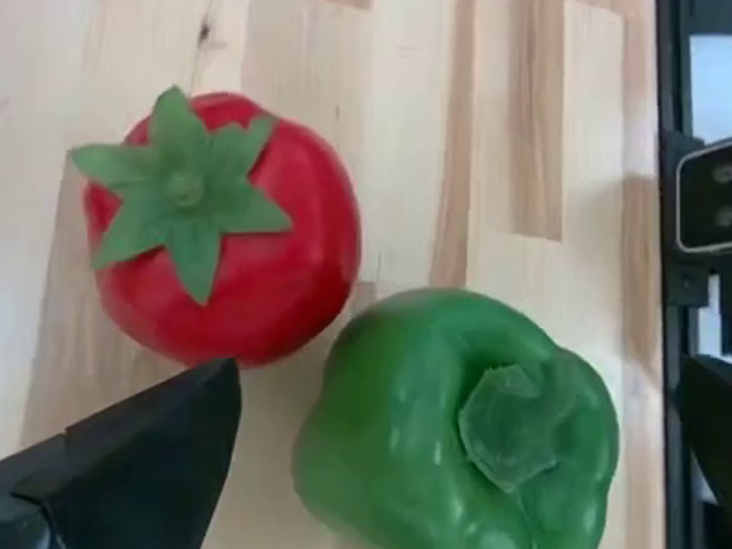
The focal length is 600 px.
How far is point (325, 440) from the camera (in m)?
0.142
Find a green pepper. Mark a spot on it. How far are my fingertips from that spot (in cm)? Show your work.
Where the fingertips would meet: pixel (459, 387), depth ≈ 11.0 cm
Green pepper: pixel (454, 470), depth ≈ 12.5 cm
Forward = object depth - fingertip depth = 12.5 - 11.0 = 1.5 cm
Right of the fingertips ≈ 0.0 cm
Down from the fingertips ≈ 2.0 cm
Total distance = sqrt(forward^2 + right^2 + down^2) = sqrt(1.5^2 + 0.0^2 + 2.0^2) = 2.5 cm
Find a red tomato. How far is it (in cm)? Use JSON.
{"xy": [284, 277], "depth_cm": 13.4}
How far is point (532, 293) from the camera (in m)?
0.232
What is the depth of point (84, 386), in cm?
16.7
